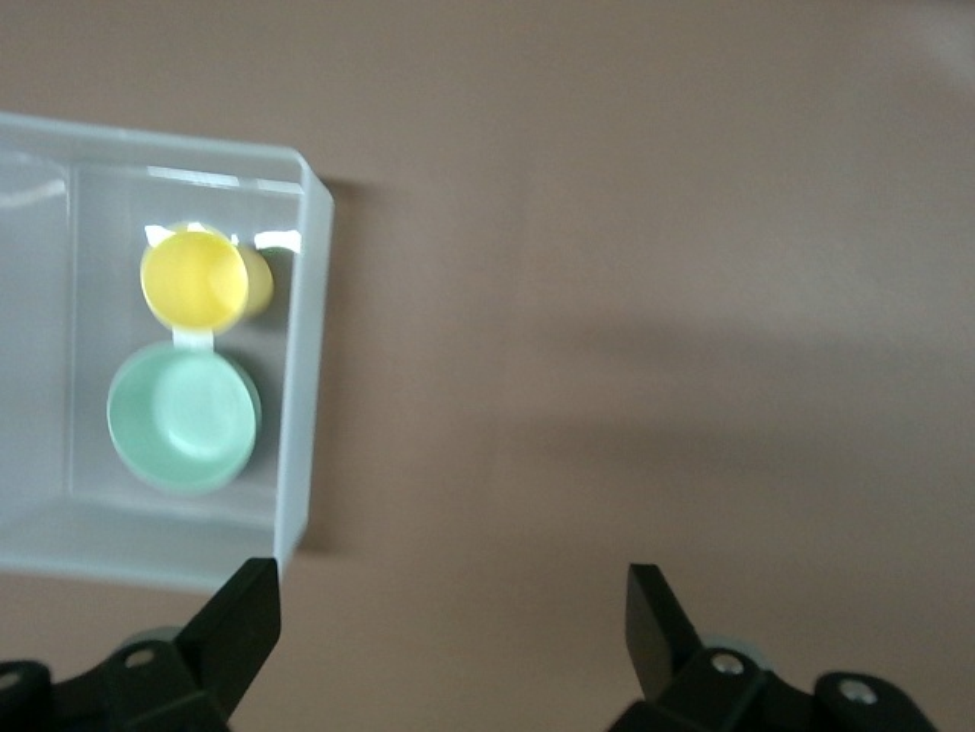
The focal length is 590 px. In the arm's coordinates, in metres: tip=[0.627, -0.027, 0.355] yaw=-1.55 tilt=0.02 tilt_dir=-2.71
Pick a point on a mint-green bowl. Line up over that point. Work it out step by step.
Mint-green bowl: pixel (183, 415)
Going straight down, the gripper lands at: (478, 402)
Error right in the image ≈ -0.258 m
Error up in the image ≈ -0.008 m
Image right, in the arm's axes = (cos(yaw), sin(yaw)) = (cos(-1.55), sin(-1.55)) = (0.021, -1.000)
Image up, in the arm's axes = (-sin(yaw), cos(yaw)) = (1.000, 0.021)
Move = error right × image right + error up × image up = -0.258 × (0.021, -1.000) + (-0.008) × (1.000, 0.021) = (-0.013, 0.258) m
Target = tip + move = (0.627, -0.027) + (-0.013, 0.258) = (0.614, 0.231) m
Length of the move = √((-0.013)² + 0.258²) = 0.258 m
Already lined up (within 0.02 m)? 0.258 ≥ 0.02, so no
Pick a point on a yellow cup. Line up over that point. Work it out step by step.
Yellow cup: pixel (200, 282)
Going straight down, the gripper lands at: (478, 402)
Error right in the image ≈ -0.222 m
Error up in the image ≈ 0.106 m
Image right, in the arm's axes = (cos(yaw), sin(yaw)) = (cos(-1.55), sin(-1.55)) = (0.021, -1.000)
Image up, in the arm's axes = (-sin(yaw), cos(yaw)) = (1.000, 0.021)
Move = error right × image right + error up × image up = -0.222 × (0.021, -1.000) + 0.106 × (1.000, 0.021) = (0.101, 0.224) m
Target = tip + move = (0.627, -0.027) + (0.101, 0.224) = (0.728, 0.197) m
Length of the move = √(0.101² + 0.224²) = 0.246 m
Already lined up (within 0.02 m)? 0.246 ≥ 0.02, so no
